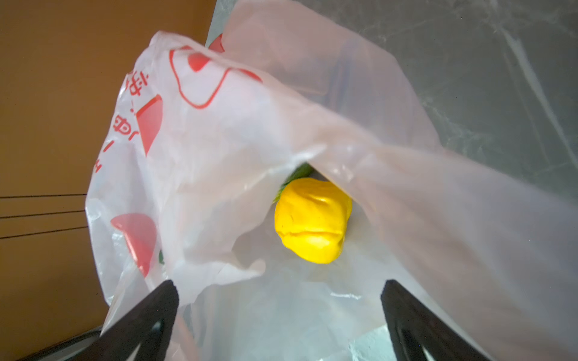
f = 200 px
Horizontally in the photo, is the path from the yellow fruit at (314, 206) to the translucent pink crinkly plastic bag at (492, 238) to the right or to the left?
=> Right.
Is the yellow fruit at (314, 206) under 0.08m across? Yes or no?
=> Yes.
